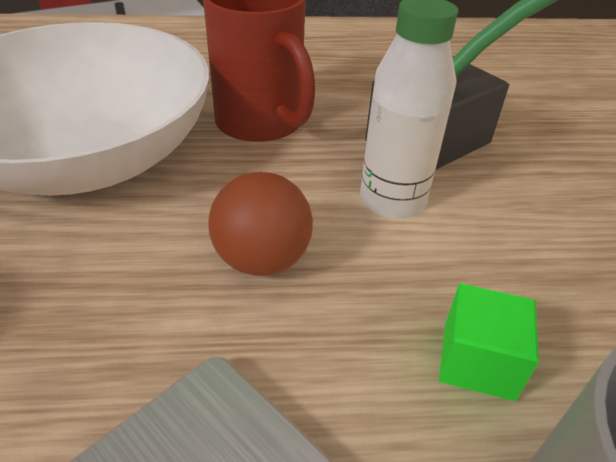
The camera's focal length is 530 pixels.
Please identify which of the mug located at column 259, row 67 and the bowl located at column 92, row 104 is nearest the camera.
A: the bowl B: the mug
B
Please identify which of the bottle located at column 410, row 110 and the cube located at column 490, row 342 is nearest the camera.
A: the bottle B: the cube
B
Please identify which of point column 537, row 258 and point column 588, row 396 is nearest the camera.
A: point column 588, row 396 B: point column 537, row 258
A
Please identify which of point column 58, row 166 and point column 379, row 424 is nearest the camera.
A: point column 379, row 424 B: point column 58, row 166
A
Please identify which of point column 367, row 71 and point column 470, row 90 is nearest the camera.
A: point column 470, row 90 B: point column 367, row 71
A
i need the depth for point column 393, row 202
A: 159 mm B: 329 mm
B
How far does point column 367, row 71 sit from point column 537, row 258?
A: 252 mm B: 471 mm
A
